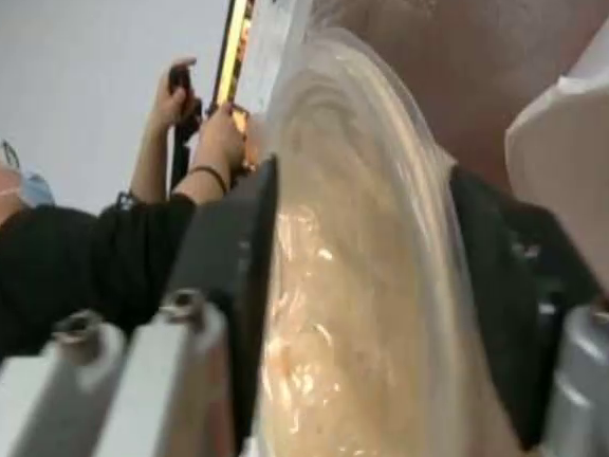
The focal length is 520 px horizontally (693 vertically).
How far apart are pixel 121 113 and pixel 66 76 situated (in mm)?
400

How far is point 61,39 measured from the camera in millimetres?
3239

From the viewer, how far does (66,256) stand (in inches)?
28.72

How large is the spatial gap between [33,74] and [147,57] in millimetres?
663

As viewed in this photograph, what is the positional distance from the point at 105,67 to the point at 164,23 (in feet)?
1.432

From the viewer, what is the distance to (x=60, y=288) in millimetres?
723

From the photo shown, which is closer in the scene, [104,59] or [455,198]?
[455,198]

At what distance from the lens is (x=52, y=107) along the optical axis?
10.061 feet

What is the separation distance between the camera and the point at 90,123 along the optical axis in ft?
9.980

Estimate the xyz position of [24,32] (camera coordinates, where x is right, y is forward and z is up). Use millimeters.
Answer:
(-1724, 3208, 912)

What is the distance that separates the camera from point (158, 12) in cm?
338.3

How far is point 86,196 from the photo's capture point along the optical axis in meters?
2.871

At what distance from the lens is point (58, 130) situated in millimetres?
3023

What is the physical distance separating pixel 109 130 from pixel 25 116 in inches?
18.87

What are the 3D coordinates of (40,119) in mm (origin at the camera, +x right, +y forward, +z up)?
(-1534, 3038, 481)

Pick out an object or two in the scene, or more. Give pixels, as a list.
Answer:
- bowl (354, 331)
